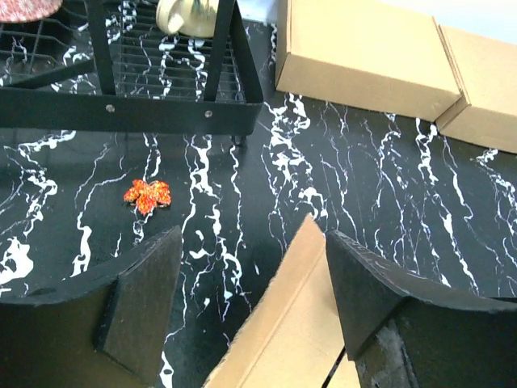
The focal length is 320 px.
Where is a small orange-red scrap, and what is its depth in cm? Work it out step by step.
Location: (153, 194)
Endpoints: (123, 197), (170, 197)
Size in the image = 170 - 123 = 47 px
True size ≈ 4.7 cm
Distance from the camera = focal length * true size / size in the image = 320 * 4.7 / 47 = 32.0 cm
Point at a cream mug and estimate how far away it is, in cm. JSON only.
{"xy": [191, 18], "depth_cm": 41.2}
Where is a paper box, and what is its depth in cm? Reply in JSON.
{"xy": [287, 345], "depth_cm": 27.2}
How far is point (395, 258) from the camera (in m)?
0.367
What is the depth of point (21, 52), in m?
0.380
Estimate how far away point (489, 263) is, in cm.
39.3
